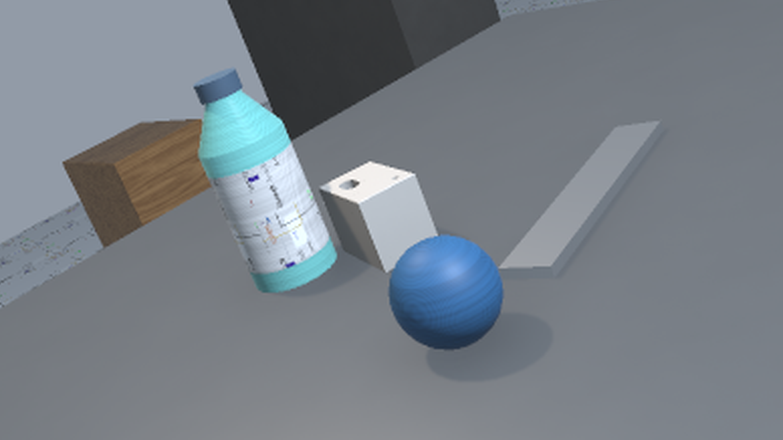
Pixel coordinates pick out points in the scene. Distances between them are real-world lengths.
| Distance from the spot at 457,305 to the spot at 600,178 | 19.0 centimetres |
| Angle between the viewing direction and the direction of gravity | 70 degrees |
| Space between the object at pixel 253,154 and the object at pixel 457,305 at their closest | 14.0 centimetres |
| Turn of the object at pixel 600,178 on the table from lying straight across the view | 58 degrees |
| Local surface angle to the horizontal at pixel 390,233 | 90 degrees |
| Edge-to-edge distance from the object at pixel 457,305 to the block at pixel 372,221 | 9.3 centimetres |
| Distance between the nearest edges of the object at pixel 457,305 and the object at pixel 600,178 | 3.5 centimetres |
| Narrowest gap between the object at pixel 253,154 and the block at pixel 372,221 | 0.5 centimetres |
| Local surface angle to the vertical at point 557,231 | 90 degrees |
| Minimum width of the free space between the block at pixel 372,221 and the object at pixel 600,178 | 6.9 centimetres |
